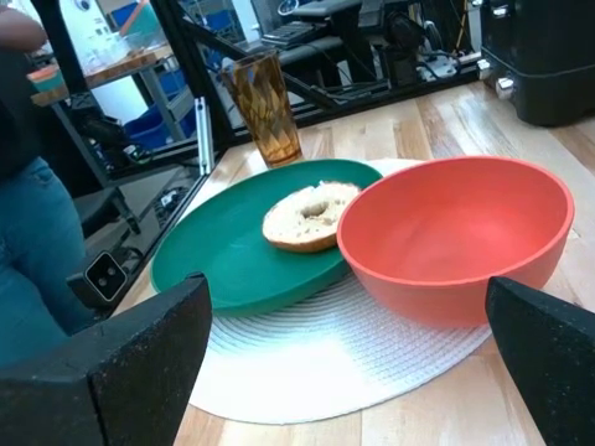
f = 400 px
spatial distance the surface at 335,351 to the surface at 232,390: 8 centimetres
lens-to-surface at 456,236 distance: 32 centimetres
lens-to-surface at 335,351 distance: 29 centimetres
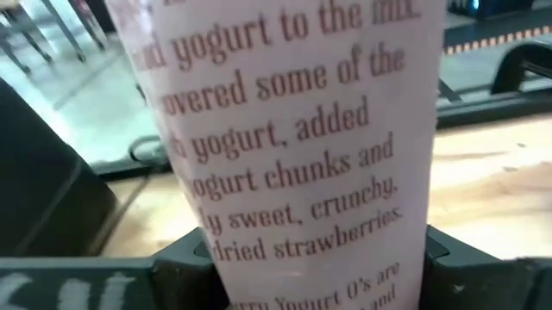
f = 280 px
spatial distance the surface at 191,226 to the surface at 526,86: 41 centimetres
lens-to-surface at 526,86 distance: 33 centimetres
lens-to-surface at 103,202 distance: 29 centimetres
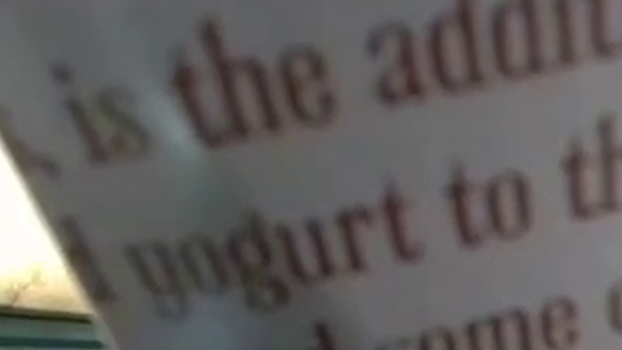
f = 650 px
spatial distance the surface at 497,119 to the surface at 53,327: 41 centimetres
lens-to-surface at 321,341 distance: 4 centimetres
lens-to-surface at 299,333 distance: 4 centimetres
